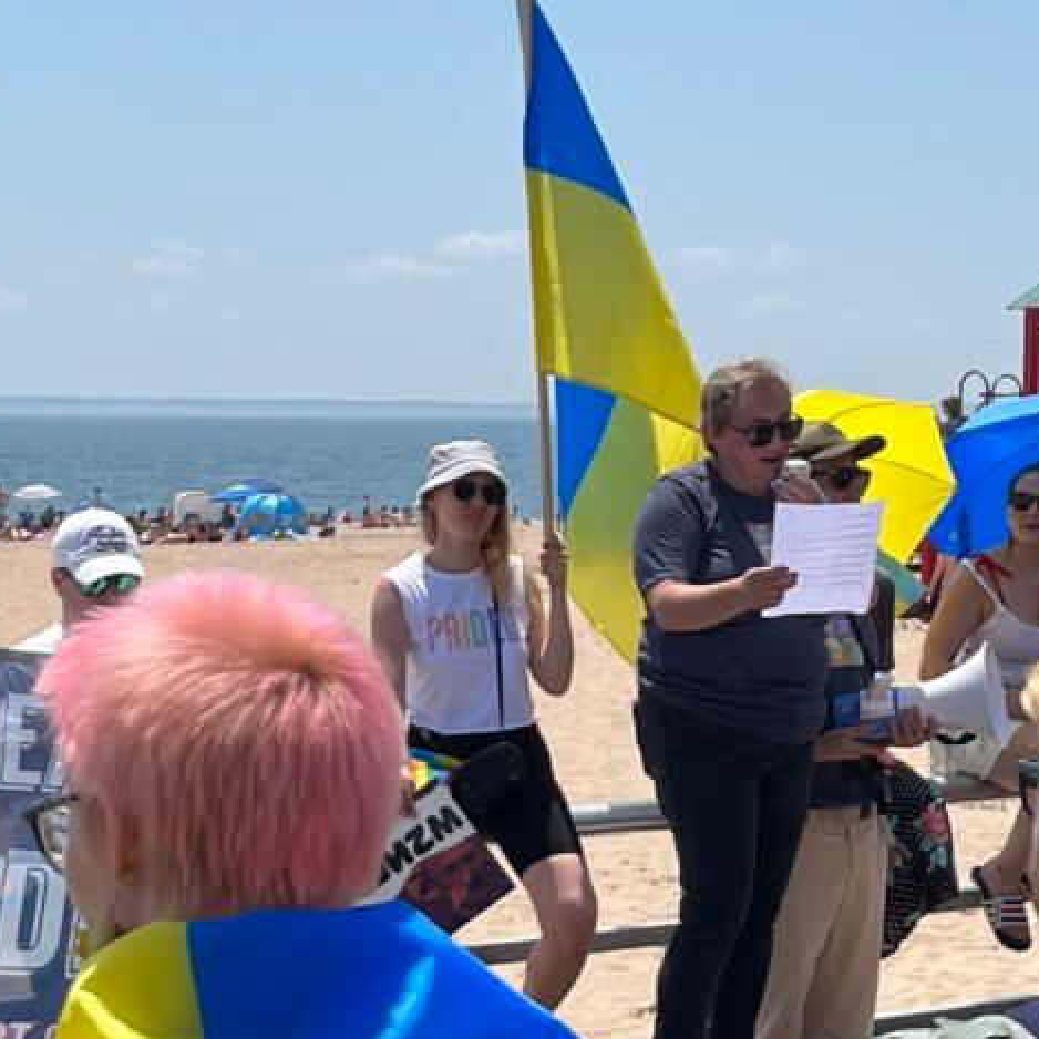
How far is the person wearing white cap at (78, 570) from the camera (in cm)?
436.3
